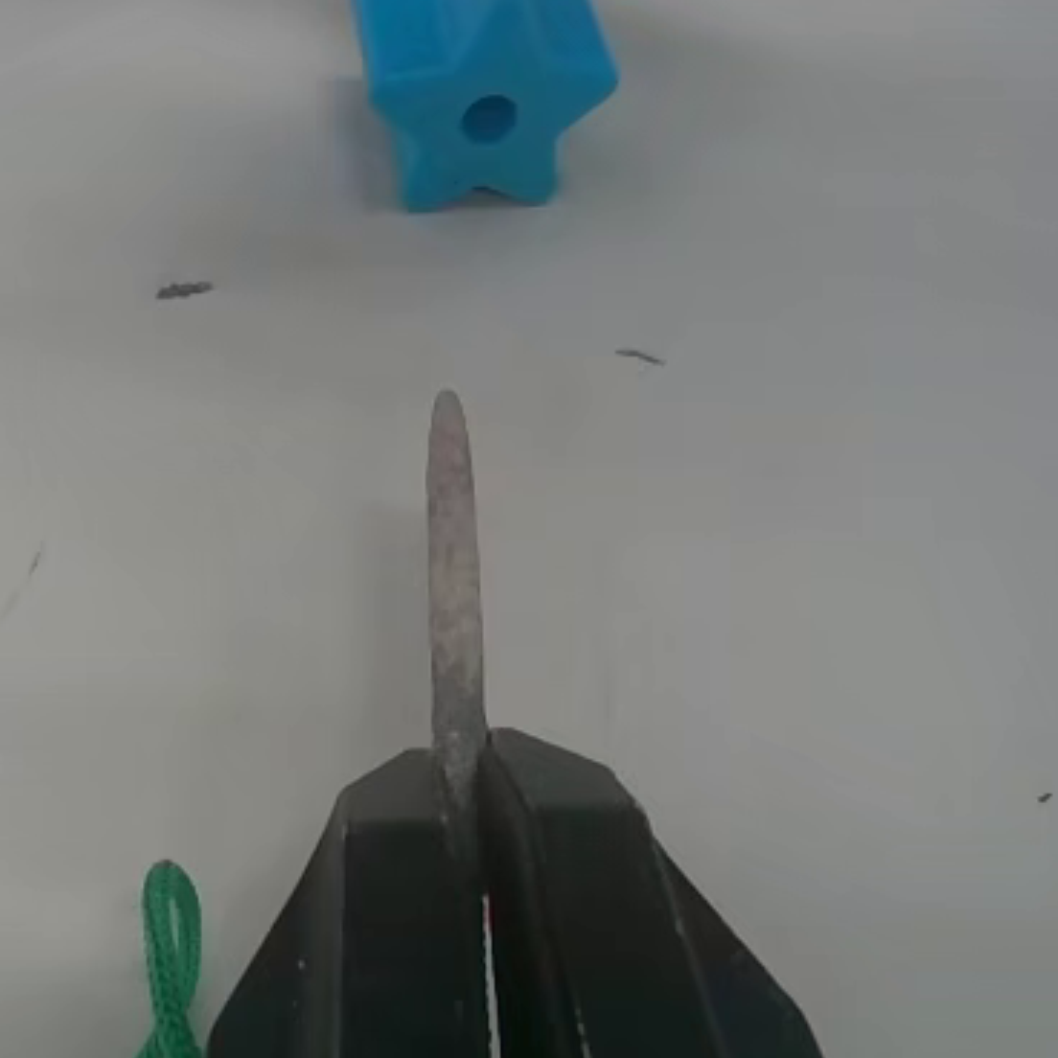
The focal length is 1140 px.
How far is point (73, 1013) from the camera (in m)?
0.108
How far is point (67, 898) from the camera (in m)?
0.114
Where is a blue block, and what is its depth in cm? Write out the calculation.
Location: (481, 73)
Edges: (372, 99), (602, 99)
Size in the image = 602 - 372 = 230 px
Real size ≈ 3.0 cm
Distance = focal length * real size / size in the image = 1140 * 3.0 / 230 = 14.9 cm
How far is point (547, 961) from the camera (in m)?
0.066
